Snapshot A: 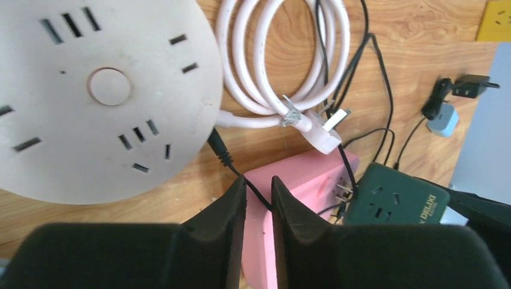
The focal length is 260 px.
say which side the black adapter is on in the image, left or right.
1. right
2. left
1

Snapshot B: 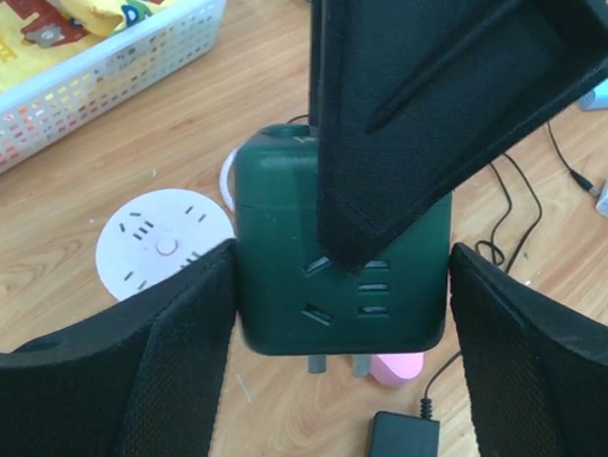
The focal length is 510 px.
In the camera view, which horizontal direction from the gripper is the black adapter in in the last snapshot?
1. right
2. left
1

